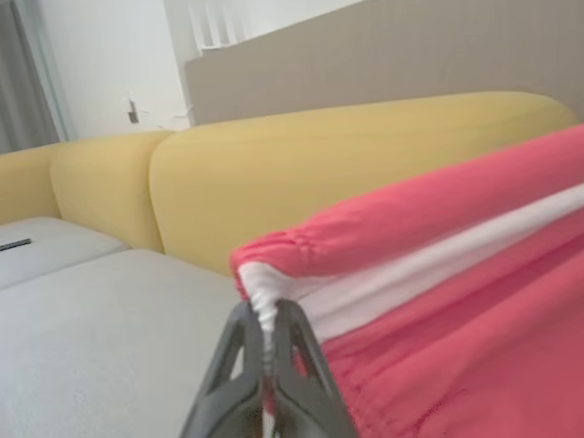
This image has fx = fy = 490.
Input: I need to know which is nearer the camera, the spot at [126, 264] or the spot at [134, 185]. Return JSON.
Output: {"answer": "spot at [126, 264]"}
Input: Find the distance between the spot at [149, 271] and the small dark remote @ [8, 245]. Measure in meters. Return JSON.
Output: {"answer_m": 0.81}
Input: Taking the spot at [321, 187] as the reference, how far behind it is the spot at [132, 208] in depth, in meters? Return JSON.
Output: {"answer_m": 0.73}
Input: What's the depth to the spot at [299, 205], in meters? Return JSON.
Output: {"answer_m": 0.96}
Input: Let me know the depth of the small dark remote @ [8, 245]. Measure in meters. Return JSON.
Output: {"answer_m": 1.69}
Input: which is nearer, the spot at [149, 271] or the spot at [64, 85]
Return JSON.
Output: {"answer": "spot at [149, 271]"}
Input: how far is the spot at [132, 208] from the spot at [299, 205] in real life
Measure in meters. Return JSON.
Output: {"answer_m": 0.86}
